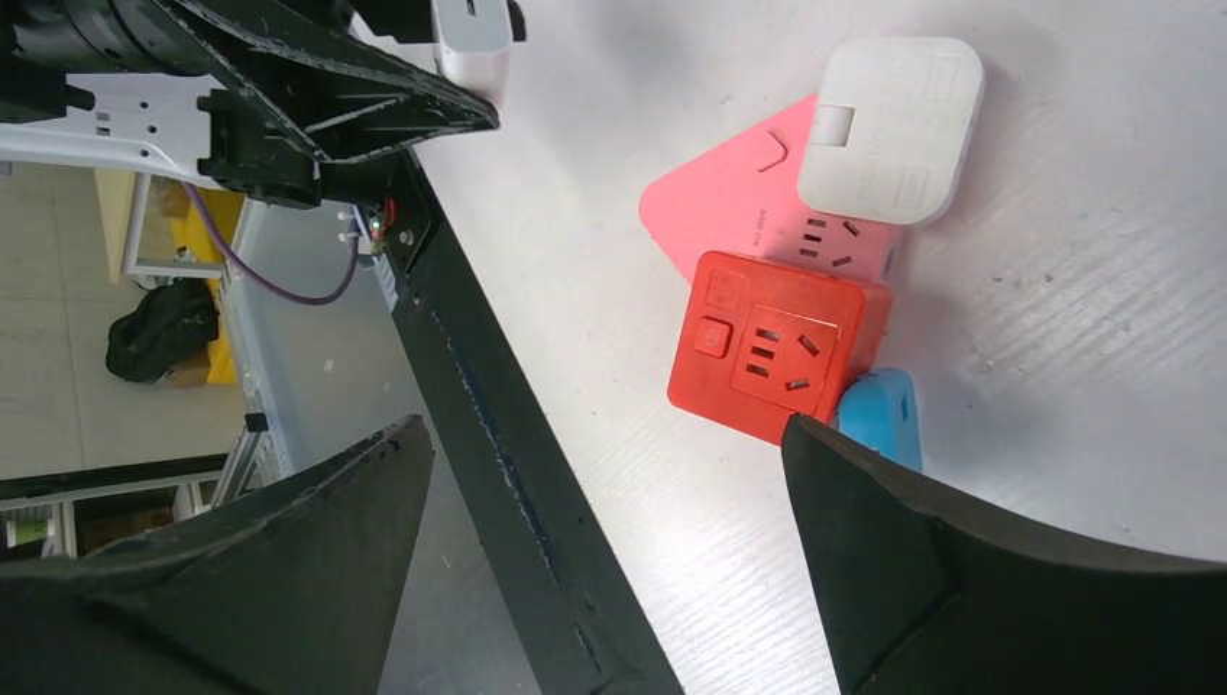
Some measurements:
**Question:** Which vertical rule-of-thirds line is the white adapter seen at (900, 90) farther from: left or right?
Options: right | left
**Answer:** left

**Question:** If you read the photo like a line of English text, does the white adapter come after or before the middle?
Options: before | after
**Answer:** after

